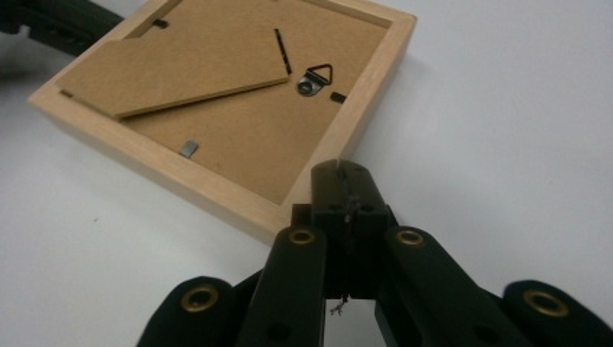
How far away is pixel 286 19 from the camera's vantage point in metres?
0.15

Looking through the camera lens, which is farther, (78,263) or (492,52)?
(492,52)

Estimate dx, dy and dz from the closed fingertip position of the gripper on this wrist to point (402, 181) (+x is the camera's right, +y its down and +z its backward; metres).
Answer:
(0.034, -0.003, -0.027)

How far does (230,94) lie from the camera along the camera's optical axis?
13.1cm

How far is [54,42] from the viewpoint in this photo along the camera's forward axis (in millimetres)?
146

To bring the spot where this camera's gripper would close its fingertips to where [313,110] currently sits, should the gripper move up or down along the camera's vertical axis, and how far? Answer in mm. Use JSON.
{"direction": "up", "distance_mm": 31}

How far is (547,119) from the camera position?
0.15 metres

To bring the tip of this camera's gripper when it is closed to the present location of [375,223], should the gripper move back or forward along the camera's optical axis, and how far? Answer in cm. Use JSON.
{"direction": "back", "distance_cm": 4.1}

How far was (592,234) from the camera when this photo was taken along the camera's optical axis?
12.7cm

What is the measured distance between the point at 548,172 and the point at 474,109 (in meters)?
0.04

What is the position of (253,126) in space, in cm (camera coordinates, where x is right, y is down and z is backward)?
(-1.9, -1.7, -11.6)

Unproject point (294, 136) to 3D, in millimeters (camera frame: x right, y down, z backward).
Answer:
(-4, -12, -104)

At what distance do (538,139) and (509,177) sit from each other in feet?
0.09

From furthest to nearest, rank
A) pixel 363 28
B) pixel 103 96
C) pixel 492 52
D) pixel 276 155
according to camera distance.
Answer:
1. pixel 492 52
2. pixel 363 28
3. pixel 103 96
4. pixel 276 155

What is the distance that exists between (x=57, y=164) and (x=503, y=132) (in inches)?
8.37

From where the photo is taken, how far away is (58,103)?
12.3cm

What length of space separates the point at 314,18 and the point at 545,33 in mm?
142

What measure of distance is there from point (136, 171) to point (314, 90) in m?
0.08

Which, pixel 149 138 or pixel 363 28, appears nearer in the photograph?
pixel 149 138

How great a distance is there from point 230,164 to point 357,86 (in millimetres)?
56

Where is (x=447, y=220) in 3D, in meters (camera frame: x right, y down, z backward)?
(0.059, 0.020, -0.130)

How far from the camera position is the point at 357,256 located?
75 mm

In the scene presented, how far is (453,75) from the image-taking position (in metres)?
0.17

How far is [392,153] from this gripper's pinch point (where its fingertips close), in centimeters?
4.9

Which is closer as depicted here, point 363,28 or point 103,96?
point 103,96

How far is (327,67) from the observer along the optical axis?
0.445 ft

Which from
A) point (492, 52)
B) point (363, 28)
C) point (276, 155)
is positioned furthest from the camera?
point (492, 52)
